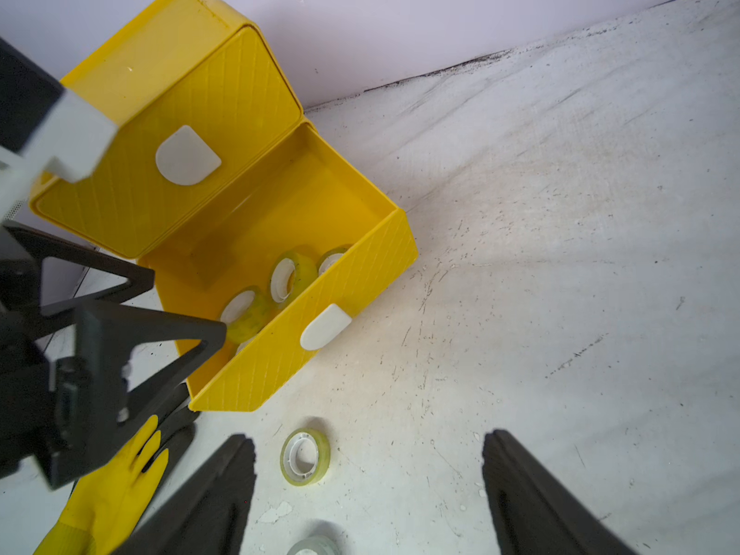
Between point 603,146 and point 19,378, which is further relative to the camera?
point 603,146

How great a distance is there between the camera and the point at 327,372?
324 mm

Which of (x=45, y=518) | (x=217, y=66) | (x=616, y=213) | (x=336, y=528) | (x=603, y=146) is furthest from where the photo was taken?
(x=45, y=518)

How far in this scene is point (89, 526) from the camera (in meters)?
0.319

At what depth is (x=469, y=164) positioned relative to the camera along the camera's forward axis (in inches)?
14.72

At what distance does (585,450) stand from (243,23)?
364mm

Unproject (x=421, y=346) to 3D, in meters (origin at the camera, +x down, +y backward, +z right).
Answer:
(0.062, -0.303, 0.049)

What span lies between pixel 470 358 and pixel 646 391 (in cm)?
12.4

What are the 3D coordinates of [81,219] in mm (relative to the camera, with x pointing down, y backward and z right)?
(-38, -217, -206)

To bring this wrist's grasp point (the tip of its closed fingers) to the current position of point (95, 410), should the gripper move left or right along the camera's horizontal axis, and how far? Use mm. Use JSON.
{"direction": "left", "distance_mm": 107}

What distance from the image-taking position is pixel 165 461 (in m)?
0.321

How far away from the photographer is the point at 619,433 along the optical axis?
8.99 inches

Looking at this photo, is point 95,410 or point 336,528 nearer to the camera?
point 95,410

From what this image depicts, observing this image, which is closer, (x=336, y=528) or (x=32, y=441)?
(x=32, y=441)

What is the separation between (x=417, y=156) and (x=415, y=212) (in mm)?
84

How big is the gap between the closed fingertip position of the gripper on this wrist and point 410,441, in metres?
0.196

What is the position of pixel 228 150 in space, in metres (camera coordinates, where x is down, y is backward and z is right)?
(-0.094, -0.243, -0.112)

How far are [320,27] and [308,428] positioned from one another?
1.578 feet

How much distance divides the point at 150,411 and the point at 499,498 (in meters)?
0.157

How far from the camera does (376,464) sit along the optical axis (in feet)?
0.893

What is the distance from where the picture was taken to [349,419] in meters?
0.296

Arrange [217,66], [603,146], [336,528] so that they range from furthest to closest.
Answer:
[603,146], [336,528], [217,66]

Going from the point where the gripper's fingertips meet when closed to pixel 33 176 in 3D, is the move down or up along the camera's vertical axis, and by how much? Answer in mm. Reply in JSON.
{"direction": "up", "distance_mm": 84}

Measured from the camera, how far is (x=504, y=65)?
422mm

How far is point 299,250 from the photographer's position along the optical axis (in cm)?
29.7

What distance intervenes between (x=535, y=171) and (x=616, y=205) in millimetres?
81

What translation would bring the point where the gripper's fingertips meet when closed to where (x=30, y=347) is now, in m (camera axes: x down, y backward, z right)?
(-0.024, -0.019, -0.127)
